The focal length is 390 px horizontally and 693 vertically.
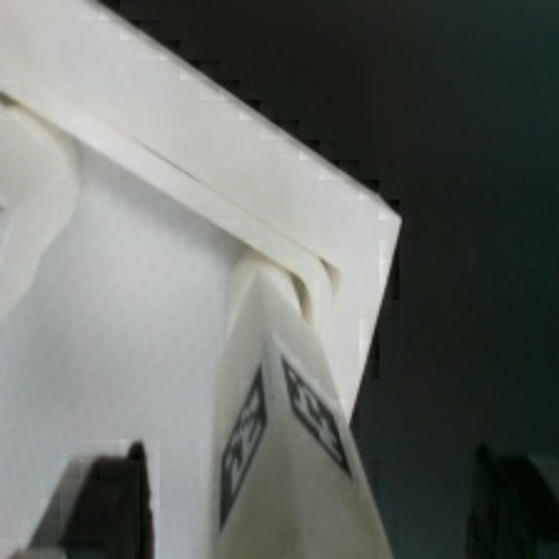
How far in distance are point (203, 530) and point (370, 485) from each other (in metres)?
0.094

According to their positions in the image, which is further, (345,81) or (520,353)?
(520,353)

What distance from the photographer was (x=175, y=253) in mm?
185

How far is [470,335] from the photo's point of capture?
217 millimetres

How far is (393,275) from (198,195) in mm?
104

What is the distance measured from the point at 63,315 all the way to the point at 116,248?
0.101ft

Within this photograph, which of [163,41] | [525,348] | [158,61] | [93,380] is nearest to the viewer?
[158,61]

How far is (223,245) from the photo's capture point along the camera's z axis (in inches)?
7.40

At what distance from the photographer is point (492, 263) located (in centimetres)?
21.1

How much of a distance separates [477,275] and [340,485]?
0.497 ft

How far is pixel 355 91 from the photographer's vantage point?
0.186m

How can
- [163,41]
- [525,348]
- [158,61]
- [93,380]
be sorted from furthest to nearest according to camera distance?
[525,348]
[93,380]
[163,41]
[158,61]

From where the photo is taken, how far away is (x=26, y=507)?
198mm

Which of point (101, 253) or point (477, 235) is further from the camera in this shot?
point (477, 235)

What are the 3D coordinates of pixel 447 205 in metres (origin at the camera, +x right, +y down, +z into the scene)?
(0.084, -0.020, 0.202)

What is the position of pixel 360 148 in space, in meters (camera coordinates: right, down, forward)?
(0.037, -0.035, 0.191)

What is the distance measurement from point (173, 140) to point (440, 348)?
0.152m

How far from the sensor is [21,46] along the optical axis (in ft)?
0.460

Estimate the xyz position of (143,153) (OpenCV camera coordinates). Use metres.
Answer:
(-0.054, -0.026, 0.151)

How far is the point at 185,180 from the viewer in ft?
0.510

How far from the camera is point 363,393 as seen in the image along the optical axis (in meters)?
0.214

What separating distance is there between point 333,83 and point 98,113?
0.329ft

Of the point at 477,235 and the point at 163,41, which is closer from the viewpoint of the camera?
the point at 163,41
